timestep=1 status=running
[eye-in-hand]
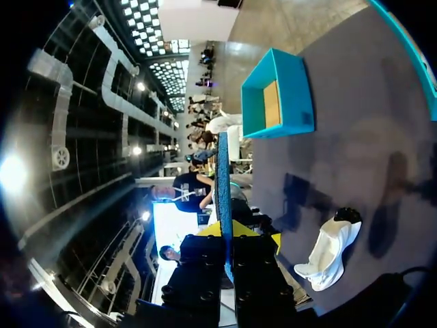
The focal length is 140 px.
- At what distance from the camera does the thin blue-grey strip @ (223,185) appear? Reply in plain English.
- Looks like 3.5 inches.
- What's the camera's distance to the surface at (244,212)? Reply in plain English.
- Depth: 12.8 inches.
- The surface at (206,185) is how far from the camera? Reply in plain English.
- 64.2 inches.
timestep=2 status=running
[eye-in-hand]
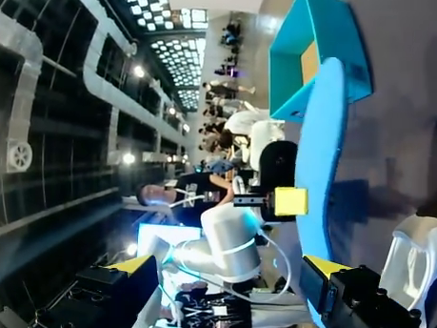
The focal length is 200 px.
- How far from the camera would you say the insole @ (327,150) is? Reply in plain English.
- Around 4.9 inches.
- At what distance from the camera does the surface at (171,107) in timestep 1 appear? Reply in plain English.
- The surface at (171,107) in timestep 1 sits about 274.1 inches away.
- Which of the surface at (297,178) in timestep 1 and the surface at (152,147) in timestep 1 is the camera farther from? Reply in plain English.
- Looks like the surface at (152,147) in timestep 1.
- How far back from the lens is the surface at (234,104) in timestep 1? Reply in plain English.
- The camera is 147.0 inches from the surface at (234,104) in timestep 1.
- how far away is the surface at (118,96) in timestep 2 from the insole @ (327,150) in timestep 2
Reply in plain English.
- Roughly 270.3 inches in a straight line.
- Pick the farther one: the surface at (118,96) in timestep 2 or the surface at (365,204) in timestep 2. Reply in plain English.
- The surface at (118,96) in timestep 2.
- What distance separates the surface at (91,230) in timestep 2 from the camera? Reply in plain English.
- Estimated at 186.5 inches.
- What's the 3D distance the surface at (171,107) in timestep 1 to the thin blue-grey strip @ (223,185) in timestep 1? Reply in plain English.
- Best guess: 325.0 inches.
